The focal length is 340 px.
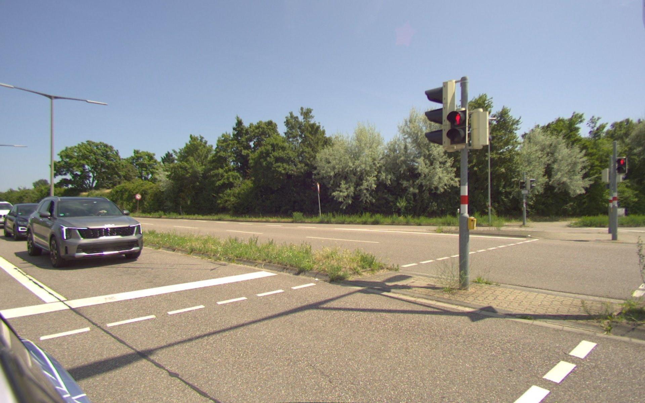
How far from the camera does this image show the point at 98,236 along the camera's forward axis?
26.5ft

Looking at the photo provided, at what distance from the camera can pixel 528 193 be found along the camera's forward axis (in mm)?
22378

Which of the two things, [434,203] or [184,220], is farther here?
[184,220]

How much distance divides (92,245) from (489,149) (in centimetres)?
2303

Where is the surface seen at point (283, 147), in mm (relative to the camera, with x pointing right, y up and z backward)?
(-3013, 4532, -29633)

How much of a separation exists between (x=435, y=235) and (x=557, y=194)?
19466mm

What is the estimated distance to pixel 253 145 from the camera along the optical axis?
40535 mm

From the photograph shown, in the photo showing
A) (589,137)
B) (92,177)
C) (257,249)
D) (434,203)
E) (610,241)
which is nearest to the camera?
(257,249)

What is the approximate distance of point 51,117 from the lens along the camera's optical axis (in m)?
23.3

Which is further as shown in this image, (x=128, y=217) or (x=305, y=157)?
(x=305, y=157)

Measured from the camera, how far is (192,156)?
36129 mm

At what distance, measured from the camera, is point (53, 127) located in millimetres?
23499

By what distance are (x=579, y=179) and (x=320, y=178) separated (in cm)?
2001

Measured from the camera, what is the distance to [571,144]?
2819 centimetres

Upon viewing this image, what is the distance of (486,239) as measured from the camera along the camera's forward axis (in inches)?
498

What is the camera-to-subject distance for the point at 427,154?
85.4ft

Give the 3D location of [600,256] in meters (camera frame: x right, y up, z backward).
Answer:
(7.26, -1.39, -8.59)

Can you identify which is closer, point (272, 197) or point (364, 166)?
point (364, 166)

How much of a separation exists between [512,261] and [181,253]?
349 inches

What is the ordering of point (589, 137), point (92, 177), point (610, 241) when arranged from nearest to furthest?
1. point (610, 241)
2. point (589, 137)
3. point (92, 177)

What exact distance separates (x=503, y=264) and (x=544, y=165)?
79.8 feet

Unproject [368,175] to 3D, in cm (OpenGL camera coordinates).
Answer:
(414, 199, -2752)

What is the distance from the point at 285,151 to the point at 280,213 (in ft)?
18.9
